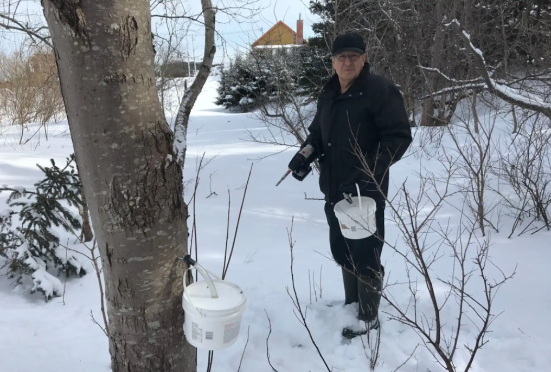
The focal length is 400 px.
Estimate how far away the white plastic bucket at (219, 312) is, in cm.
128.1
